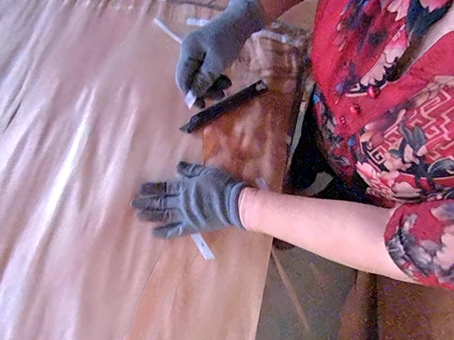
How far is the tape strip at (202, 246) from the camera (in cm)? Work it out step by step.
Opposite edges: (194, 233), (211, 259)
Real size ~ 4.6 cm
Size in pixels = sqrt((211 - 194)**2 + (259 - 233)**2) = 31 px
Focal length ~ 270 px
Distance = focal length * real size / size in pixels = 270 * 4.6 / 31 = 40.1 cm
